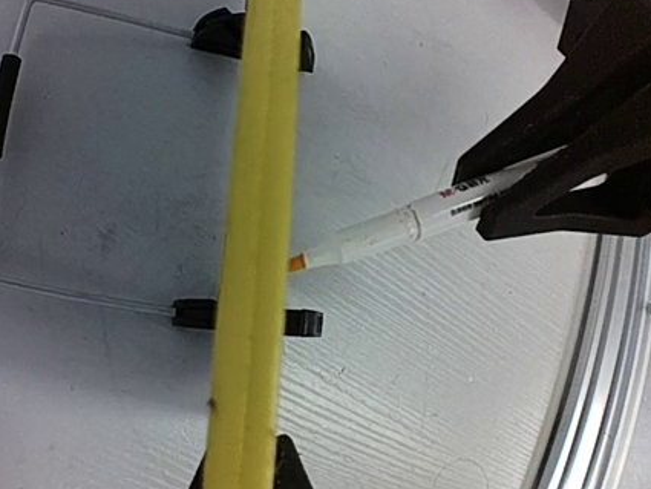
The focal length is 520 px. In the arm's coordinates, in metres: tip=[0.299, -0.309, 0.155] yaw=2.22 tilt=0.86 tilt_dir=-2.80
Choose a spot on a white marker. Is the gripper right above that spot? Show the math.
White marker: pixel (432, 213)
Going straight down, the gripper lands at: (150, 405)
Error right in the image: about 0.044 m
Error up in the image: about 0.052 m
Image right, in the arm's axes = (cos(yaw), sin(yaw)) = (cos(2.22), sin(2.22)) = (-0.605, 0.797)
Image up, in the arm's axes = (-sin(yaw), cos(yaw)) = (-0.797, -0.605)
Move = error right * image right + error up * image up = 0.044 * (-0.605, 0.797) + 0.052 * (-0.797, -0.605) = (-0.068, 0.004) m
Target = tip + move = (0.299, -0.309) + (-0.068, 0.004) = (0.231, -0.305) m
Distance to move = sqrt((-0.068)^2 + 0.004^2) = 0.068 m
Lined up (within 0.02 m)? 0.068 >= 0.02, so no
